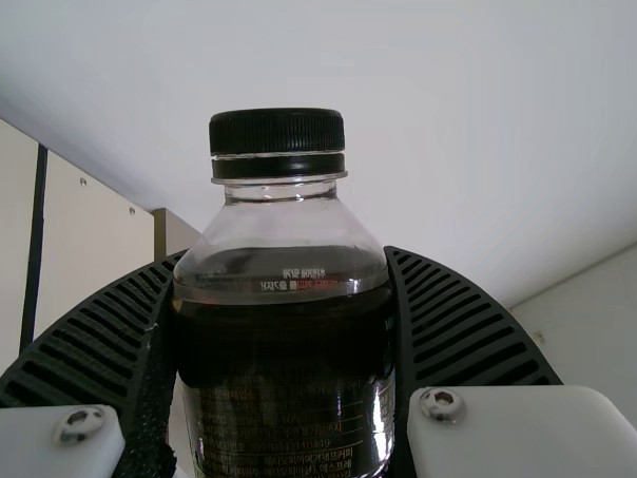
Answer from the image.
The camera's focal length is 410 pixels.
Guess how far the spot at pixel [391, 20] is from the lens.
0.499 metres
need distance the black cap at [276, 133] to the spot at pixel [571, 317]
1.936 metres
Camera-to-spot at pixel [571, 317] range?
1.683 metres
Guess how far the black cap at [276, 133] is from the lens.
0.098 metres
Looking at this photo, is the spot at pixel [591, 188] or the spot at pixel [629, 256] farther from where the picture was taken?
the spot at pixel [629, 256]
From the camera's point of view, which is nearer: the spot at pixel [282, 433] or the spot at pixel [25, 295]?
the spot at pixel [282, 433]
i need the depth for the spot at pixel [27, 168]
0.545 metres
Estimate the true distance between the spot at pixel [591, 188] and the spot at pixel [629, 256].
0.730 metres
